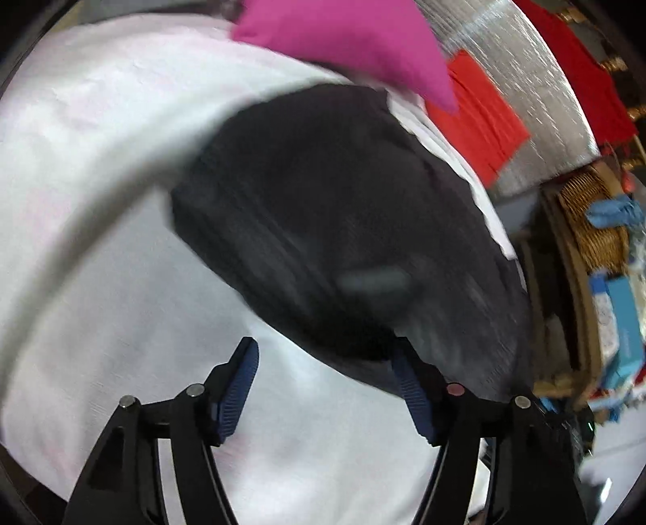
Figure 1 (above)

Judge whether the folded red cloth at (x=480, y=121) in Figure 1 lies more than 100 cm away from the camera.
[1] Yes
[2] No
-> 2
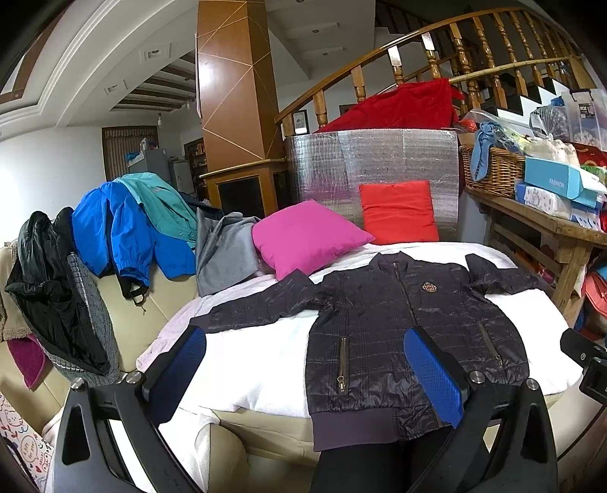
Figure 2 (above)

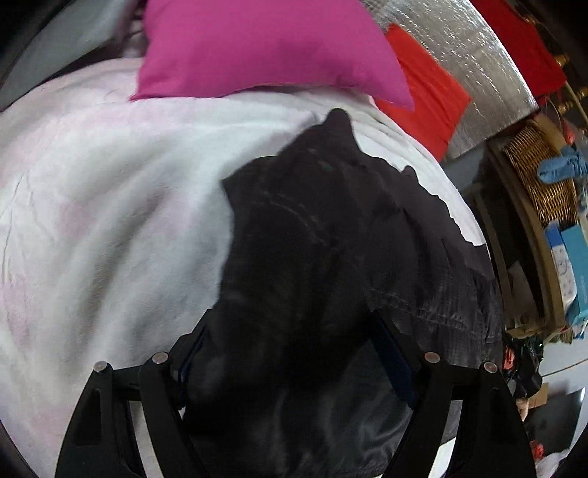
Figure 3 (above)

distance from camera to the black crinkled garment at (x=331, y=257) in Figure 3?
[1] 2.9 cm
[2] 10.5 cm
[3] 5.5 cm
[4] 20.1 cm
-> 2
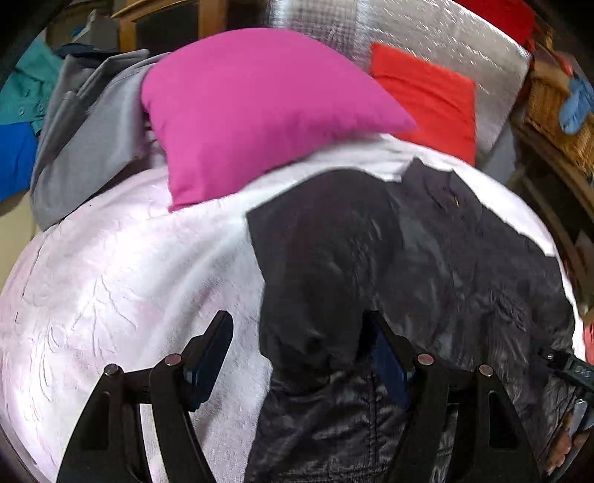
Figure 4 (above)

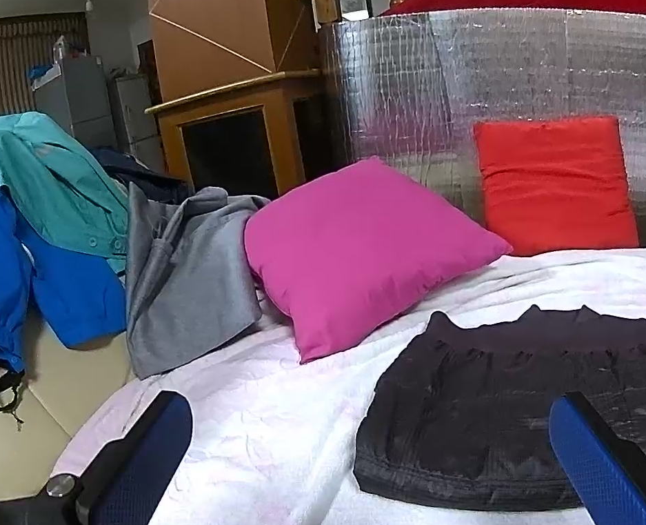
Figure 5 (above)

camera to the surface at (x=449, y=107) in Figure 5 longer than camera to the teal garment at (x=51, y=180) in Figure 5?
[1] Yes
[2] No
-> 1
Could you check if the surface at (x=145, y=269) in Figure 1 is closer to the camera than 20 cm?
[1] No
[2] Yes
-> 2
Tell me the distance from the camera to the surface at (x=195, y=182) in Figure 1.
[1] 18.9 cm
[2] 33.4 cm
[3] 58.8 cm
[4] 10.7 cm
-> 4
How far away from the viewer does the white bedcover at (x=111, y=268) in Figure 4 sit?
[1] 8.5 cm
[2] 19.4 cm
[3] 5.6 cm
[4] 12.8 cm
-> 2
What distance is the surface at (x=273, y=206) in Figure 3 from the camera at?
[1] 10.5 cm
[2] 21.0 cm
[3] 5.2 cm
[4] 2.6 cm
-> 1
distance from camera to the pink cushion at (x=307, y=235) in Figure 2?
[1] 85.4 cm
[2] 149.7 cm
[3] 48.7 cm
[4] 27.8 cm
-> 1
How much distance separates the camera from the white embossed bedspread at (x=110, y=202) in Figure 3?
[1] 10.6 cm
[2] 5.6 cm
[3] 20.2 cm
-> 1
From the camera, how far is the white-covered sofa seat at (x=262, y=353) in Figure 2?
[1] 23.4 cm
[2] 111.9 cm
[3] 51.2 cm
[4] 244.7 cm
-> 3
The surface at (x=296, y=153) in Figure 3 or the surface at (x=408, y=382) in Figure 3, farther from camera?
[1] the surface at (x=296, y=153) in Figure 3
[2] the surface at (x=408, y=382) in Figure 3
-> 1
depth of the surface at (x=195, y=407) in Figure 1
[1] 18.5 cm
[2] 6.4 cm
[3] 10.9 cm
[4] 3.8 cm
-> 2
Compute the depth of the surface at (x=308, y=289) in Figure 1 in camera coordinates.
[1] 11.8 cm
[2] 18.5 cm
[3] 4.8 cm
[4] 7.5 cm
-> 1
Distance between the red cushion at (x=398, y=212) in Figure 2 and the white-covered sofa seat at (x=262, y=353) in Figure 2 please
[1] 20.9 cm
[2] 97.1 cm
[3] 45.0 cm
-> 2
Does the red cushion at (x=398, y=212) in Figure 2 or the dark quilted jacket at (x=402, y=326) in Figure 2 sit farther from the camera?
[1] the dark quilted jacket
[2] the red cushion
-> 2
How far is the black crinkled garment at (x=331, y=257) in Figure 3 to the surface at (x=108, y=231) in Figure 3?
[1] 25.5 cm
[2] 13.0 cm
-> 2
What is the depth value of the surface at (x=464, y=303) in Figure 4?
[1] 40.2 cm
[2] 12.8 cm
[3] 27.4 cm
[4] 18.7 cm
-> 4
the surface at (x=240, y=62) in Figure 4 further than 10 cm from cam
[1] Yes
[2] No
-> 1
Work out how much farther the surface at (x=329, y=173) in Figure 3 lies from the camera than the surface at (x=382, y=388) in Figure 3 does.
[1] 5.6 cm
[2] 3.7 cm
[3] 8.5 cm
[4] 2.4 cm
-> 2
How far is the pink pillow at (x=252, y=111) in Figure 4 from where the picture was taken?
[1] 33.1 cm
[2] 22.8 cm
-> 2
